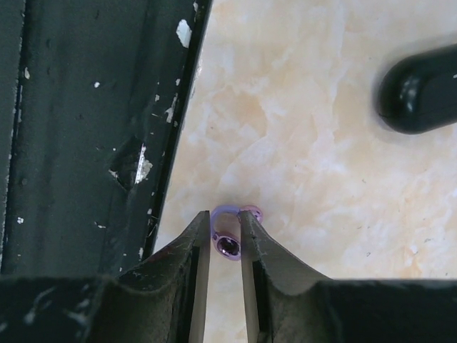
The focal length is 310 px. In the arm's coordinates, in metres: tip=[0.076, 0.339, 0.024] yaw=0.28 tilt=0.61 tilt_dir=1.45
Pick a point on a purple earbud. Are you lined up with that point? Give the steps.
Purple earbud: at (226, 242)
Going straight down, the gripper lands at: (218, 205)
Offset right in the image ≈ 0.001 m
Offset up in the image ≈ -0.017 m
Image right, in the arm's axes = (cos(yaw), sin(yaw)) = (cos(0.28), sin(0.28)) = (0.961, 0.276)
Image up, in the arm's axes = (-sin(yaw), cos(yaw)) = (-0.276, 0.961)
Move = offset right · image right + offset up · image up = 0.001 · (0.961, 0.276) + (-0.017) · (-0.276, 0.961) = (0.006, -0.016) m
Goal = tip + move = (0.076, 0.339) + (0.006, -0.016) = (0.082, 0.323) m
Distance to move = √(0.006² + (-0.016)²) = 0.017 m
Lined up (within 0.02 m)? 0.017 < 0.02, so yes
